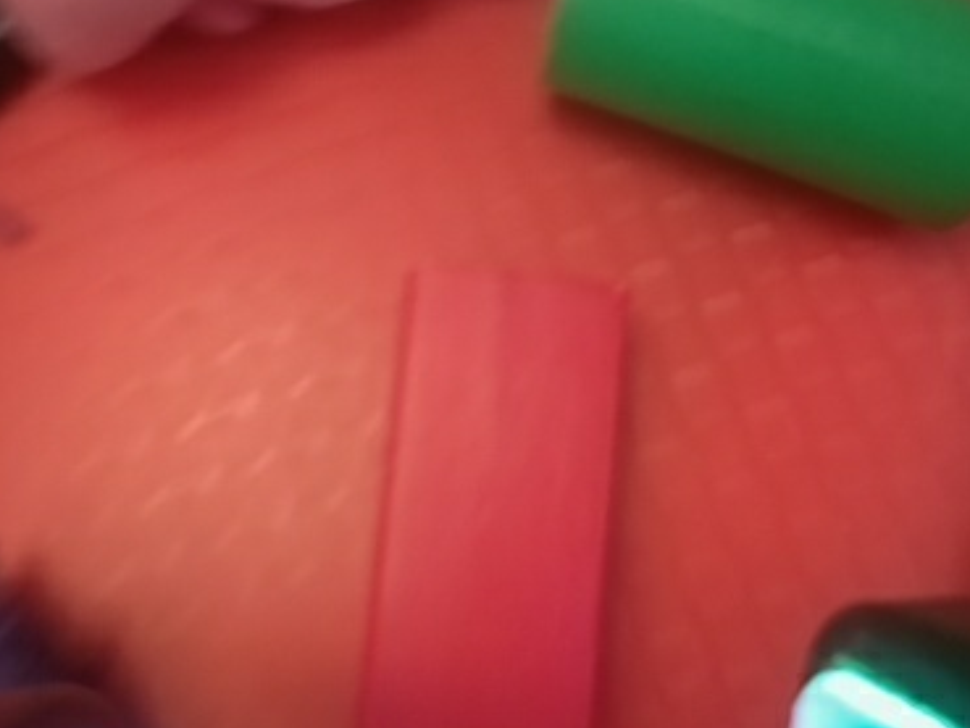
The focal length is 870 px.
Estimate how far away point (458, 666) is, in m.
0.11
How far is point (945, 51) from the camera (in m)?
0.10
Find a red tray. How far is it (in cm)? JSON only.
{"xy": [98, 348], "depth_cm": 12.7}
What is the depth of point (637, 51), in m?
0.11
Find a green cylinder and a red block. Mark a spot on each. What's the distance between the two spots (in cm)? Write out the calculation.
Green cylinder: at (742, 32), depth ≈ 10.8 cm
Red block: at (508, 387), depth ≈ 11.3 cm
Difference across the image ≈ 5.4 cm
Depth difference = 11.3 − 10.8 = 0.5 cm
Straight-line distance = √(difference across the image² + depth difference²) = √(5.4² + 0.5²) = 5.4 cm
